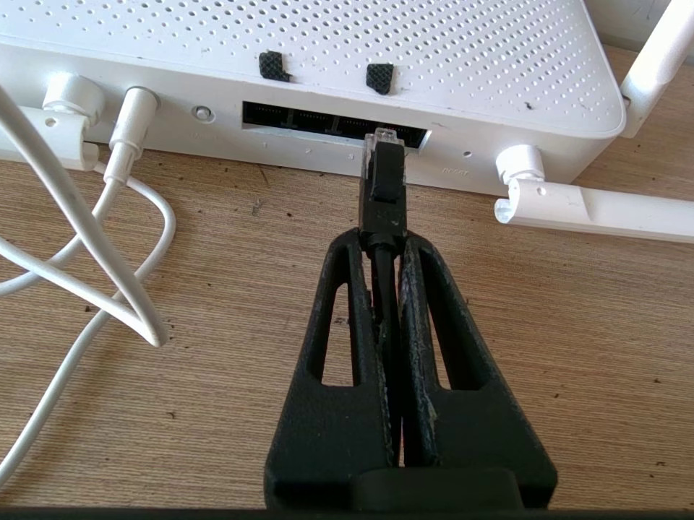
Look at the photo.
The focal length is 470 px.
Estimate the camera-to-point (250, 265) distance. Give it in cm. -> approx. 13.4 centimeters
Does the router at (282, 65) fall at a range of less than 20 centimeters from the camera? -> yes
